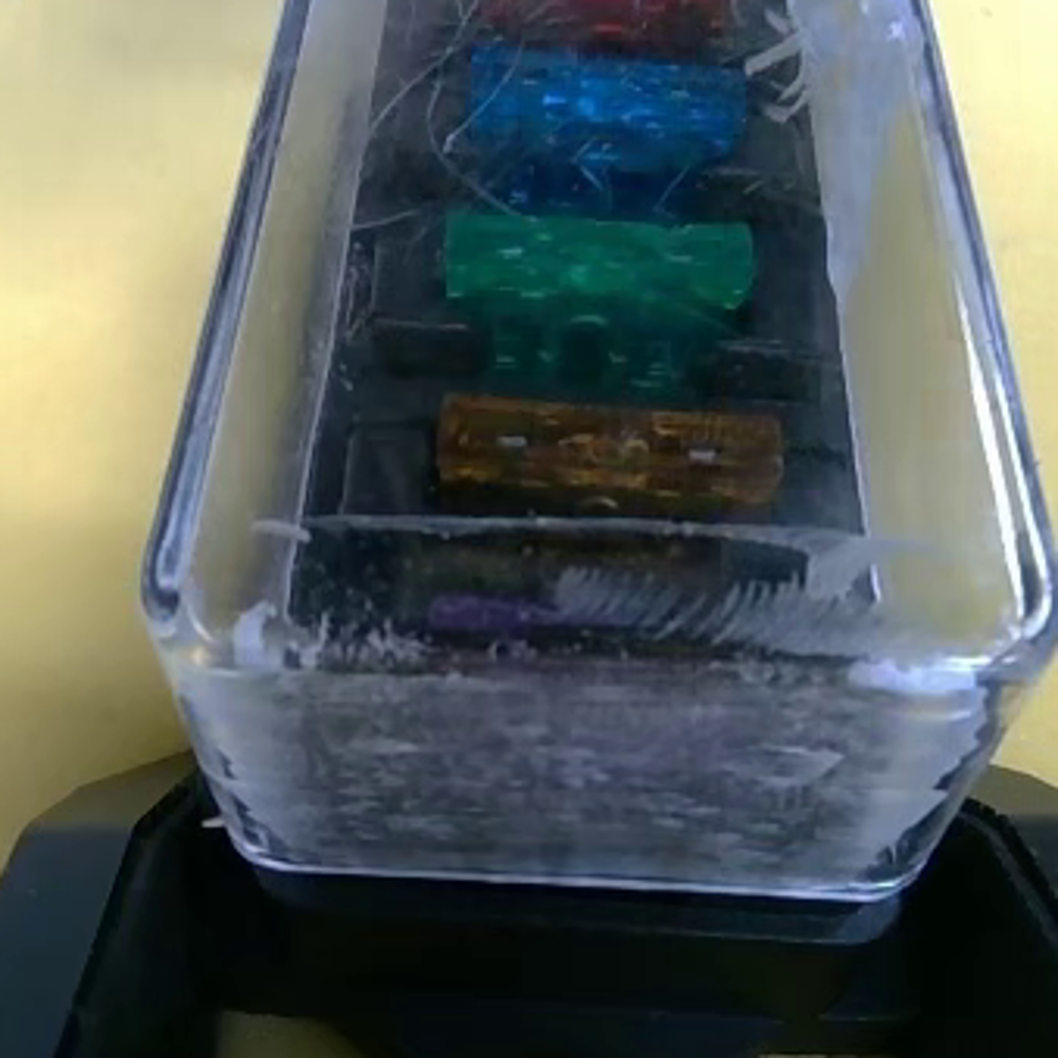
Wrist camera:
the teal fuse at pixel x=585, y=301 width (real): 18 millimeters
